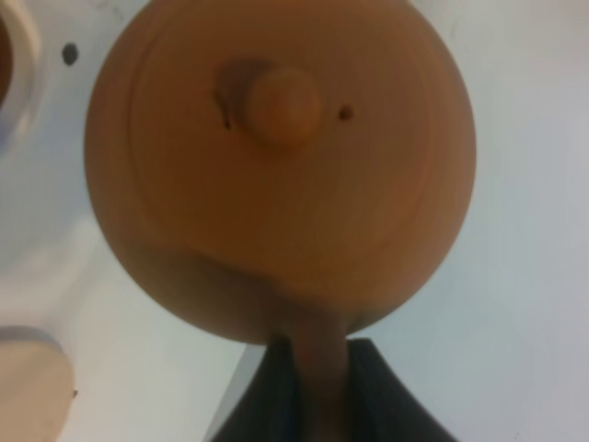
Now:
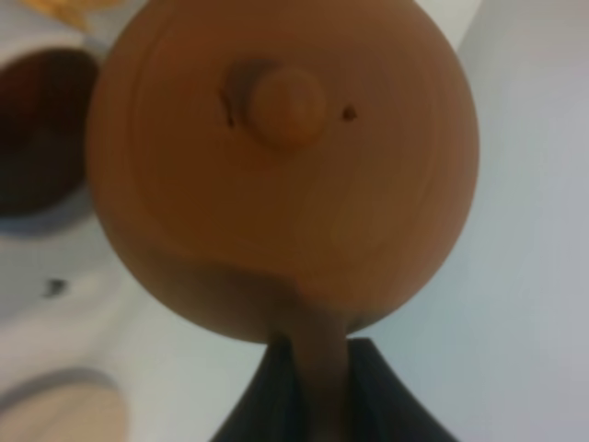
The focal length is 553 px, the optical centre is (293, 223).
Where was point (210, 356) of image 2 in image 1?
[153, 314]
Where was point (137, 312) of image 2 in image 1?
[65, 269]
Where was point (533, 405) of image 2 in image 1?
[480, 350]
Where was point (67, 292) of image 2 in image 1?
out of view
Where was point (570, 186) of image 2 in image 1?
[512, 135]
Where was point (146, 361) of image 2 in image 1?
[81, 319]
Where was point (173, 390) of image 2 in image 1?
[114, 349]
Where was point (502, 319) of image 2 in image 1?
[449, 269]
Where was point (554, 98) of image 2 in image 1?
[495, 46]
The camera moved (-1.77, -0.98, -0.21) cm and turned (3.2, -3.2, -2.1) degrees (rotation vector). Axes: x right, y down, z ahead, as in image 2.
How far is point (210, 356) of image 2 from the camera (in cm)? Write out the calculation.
Same point in image 1: (153, 314)
Lens distortion: small
With the camera's turn undone = (153, 314) rotated by (-3.2, 3.2, 2.1) degrees = (180, 340)
Parallax in x = 180 − 210 = -30 px
Pixels from centre = 180 − 293 = -113 px
Depth = (focal length × move right − pixels from centre × move ahead) ÷ parallax = (553 × (-1.77) − (-113) × (-0.21)) ÷ (-30) = (-978.81 − 23.73) ÷ (-30) = -1002.54 ÷ (-30) = 33.4 cm
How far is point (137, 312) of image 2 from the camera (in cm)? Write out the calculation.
Same point in image 1: (65, 269)
Lens distortion: small
With the camera's turn undone = (65, 269) rotated by (-3.2, 3.2, 2.1) degrees = (97, 291)
Parallax in x = 97 − 137 = -40 px
Pixels from centre = 97 − 293 = -196 px
Depth = (focal length × move right − pixels from centre × move ahead) ÷ parallax = (553 × (-1.77) − (-196) × (-0.21)) ÷ (-40) = (-978.81 − 41.16) ÷ (-40) = -1019.97 ÷ (-40) = 25.5 cm
